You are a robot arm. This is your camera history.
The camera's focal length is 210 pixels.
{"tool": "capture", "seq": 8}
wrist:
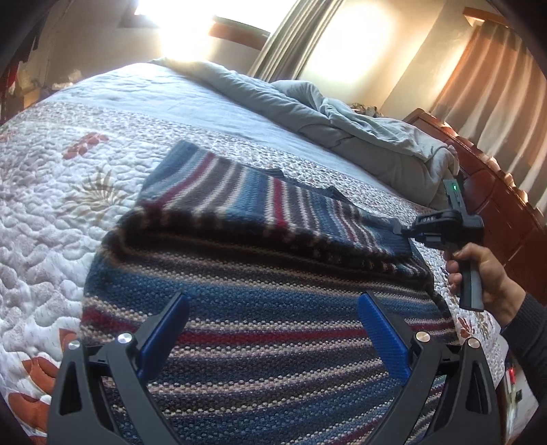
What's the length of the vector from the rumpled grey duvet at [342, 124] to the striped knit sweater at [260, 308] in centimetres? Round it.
79 centimeters
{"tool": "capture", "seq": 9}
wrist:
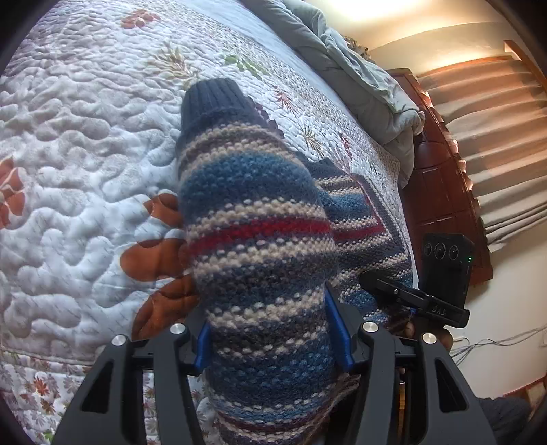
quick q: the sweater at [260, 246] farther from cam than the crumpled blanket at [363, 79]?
No
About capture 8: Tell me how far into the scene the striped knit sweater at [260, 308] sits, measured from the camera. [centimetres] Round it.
16 centimeters
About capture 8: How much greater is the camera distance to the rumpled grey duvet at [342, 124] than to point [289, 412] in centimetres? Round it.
61 centimeters
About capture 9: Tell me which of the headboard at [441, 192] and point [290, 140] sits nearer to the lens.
Point [290, 140]
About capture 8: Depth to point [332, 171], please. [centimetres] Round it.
57 centimeters
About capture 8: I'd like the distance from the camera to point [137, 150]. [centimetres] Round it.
26 centimeters
